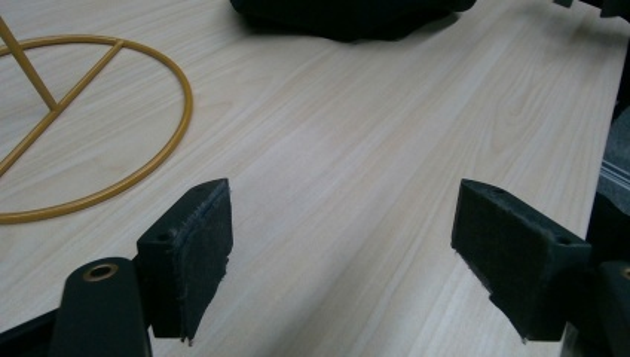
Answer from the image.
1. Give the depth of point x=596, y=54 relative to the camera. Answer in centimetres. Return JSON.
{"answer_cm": 34.1}
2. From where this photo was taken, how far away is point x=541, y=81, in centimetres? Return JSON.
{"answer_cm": 29.8}
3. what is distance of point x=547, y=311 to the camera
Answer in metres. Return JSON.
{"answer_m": 0.069}
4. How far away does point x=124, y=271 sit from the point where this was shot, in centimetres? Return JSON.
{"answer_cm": 6.4}
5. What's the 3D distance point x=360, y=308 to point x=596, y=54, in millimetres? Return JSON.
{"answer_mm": 385}
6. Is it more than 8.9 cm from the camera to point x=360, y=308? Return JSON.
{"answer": true}
